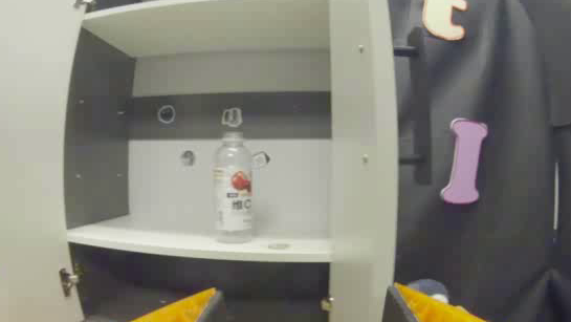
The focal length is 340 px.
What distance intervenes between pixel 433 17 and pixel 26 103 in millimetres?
1181

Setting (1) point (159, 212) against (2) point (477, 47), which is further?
(2) point (477, 47)

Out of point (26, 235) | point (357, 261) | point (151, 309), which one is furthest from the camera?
point (151, 309)

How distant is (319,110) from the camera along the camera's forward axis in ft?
2.441

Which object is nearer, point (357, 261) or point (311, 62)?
point (357, 261)

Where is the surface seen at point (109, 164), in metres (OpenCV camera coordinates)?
(-0.390, 0.008, 0.671)

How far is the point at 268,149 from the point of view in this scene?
0.754 m

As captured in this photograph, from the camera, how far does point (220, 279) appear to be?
0.807 metres

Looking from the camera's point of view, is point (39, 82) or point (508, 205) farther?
point (508, 205)

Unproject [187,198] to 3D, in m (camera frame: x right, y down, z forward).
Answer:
(-0.233, 0.101, 0.764)

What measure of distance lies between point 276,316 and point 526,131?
3.290ft

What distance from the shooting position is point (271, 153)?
29.66 inches

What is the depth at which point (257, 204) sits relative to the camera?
2.469ft

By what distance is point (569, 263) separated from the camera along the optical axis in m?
0.793

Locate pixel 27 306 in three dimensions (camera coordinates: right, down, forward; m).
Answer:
(-0.412, 0.260, 0.367)

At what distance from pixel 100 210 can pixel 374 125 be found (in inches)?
24.87

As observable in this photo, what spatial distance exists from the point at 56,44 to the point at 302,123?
1.775ft

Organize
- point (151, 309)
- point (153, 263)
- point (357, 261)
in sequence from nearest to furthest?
point (357, 261) → point (151, 309) → point (153, 263)

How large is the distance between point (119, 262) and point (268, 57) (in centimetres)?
65.6

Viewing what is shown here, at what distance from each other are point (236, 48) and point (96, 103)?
0.340 metres

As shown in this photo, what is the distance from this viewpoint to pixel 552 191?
888 millimetres

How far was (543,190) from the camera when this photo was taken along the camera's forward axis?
2.947 ft

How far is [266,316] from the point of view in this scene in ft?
2.242
